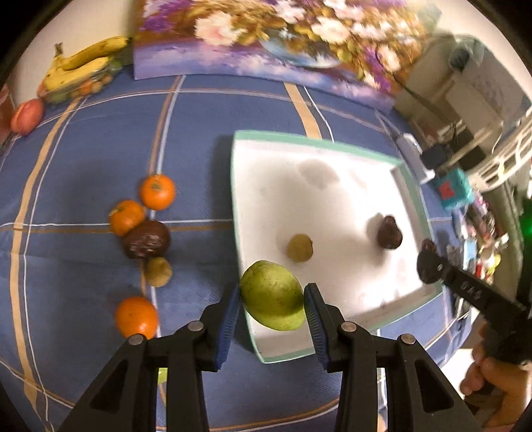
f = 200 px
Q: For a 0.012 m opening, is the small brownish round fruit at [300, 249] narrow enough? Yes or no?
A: no
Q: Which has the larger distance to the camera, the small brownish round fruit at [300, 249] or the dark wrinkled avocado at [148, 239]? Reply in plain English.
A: Looking at the small brownish round fruit at [300, 249] and the dark wrinkled avocado at [148, 239], the one further back is the small brownish round fruit.
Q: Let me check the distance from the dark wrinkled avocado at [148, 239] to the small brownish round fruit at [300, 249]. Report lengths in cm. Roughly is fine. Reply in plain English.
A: The estimated distance from the small brownish round fruit at [300, 249] to the dark wrinkled avocado at [148, 239] is 13 cm.
